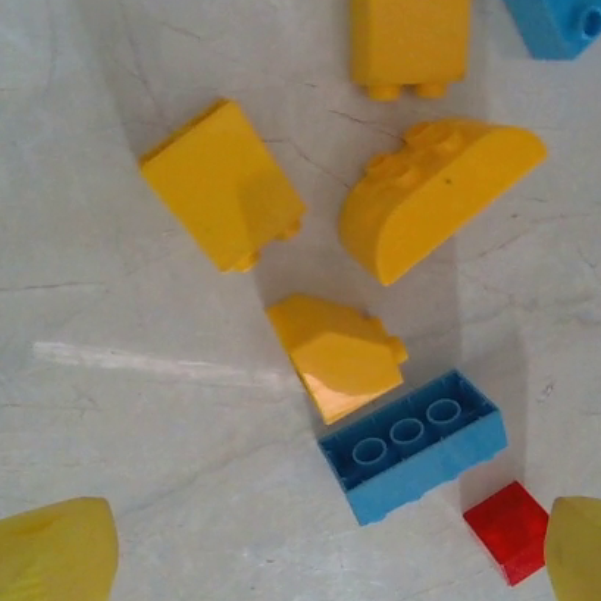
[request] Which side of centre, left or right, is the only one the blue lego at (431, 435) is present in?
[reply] right
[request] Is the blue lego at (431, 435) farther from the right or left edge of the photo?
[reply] left
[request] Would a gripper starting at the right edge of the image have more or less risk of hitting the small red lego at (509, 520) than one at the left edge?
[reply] more
